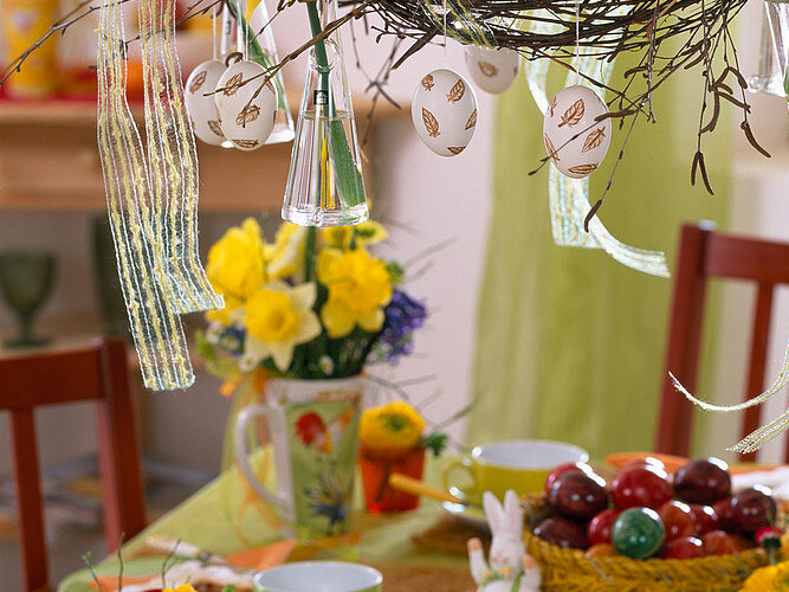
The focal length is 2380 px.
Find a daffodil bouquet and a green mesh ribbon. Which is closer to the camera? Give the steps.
Daffodil bouquet: pixel (304, 303), depth: about 244.3 cm
Green mesh ribbon: pixel (166, 140), depth: about 175.1 cm
Compare the depths: 175.1 < 244.3
Closer: green mesh ribbon
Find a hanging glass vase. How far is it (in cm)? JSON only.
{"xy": [324, 133], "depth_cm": 176.4}
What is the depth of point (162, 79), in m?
1.760
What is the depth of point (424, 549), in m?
2.500
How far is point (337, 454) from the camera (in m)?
2.487
